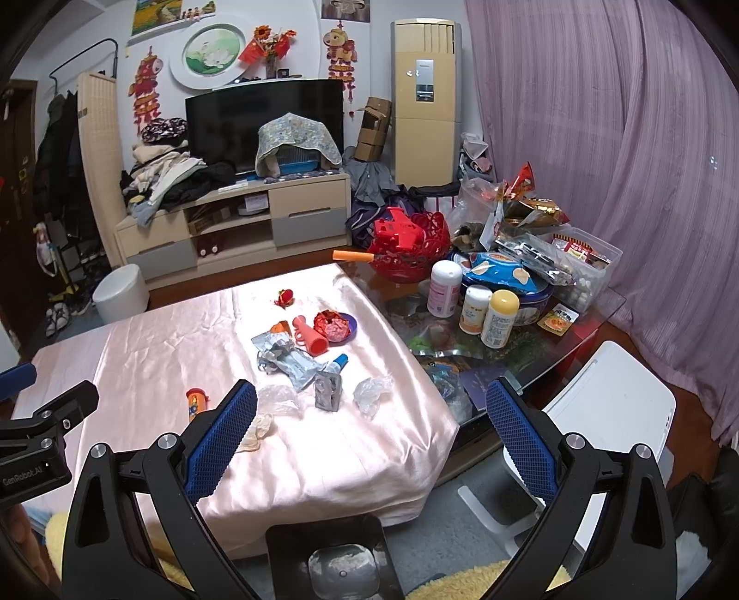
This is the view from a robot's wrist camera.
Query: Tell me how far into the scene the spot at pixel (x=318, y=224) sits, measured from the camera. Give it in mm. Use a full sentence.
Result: The spot at pixel (x=318, y=224) lies at roughly 1673 mm from the camera.
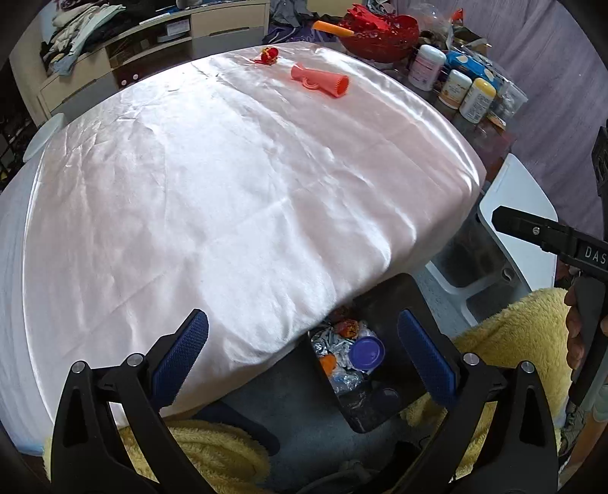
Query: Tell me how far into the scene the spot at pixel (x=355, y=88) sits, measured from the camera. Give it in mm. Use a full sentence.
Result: The spot at pixel (x=355, y=88) lies at roughly 312 mm from the camera.
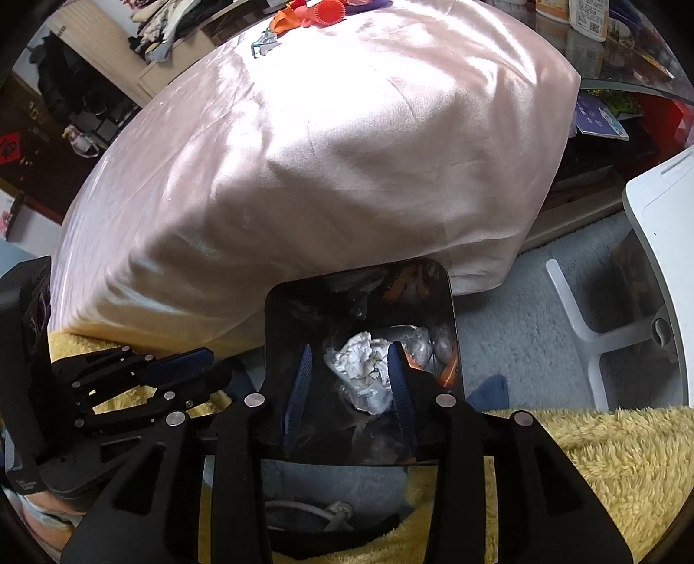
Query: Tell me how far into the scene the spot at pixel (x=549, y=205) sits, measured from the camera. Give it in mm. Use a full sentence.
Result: The spot at pixel (x=549, y=205) lies at roughly 374 mm from the camera.
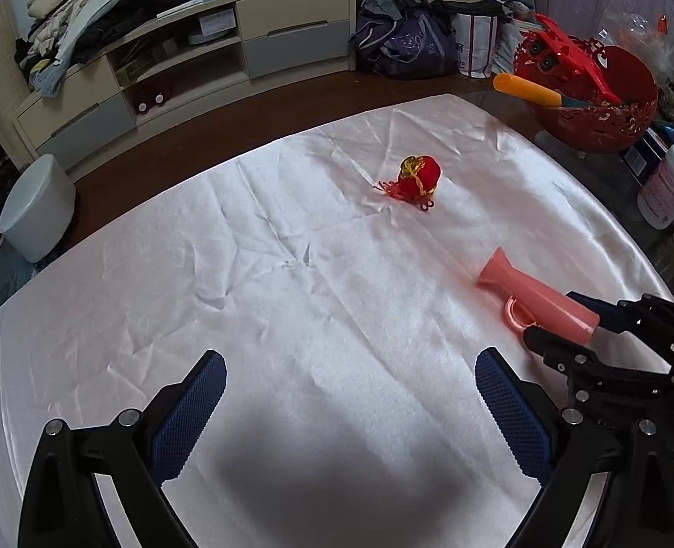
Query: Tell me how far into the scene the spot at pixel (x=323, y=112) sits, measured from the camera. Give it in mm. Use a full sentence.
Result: The spot at pixel (x=323, y=112) lies at roughly 1014 mm from the camera.
